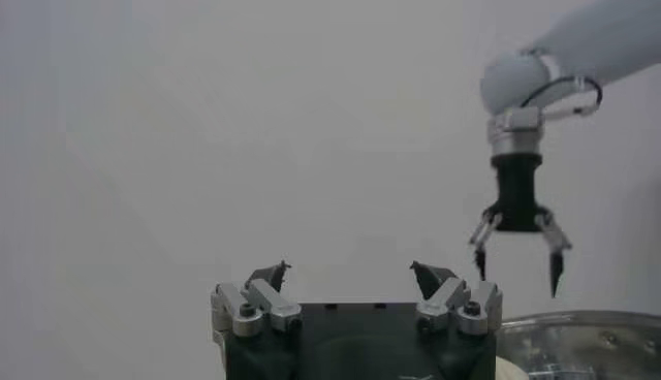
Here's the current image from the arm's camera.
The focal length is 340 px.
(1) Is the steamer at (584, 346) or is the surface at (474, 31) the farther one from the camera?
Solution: The surface at (474, 31).
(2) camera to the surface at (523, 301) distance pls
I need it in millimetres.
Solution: 710 mm.
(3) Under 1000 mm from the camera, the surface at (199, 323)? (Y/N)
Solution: Y.
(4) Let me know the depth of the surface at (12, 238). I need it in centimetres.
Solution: 62.5 cm.
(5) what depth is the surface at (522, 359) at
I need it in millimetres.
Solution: 451 mm.
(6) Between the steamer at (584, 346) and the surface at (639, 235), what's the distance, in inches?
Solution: 21.0 in.
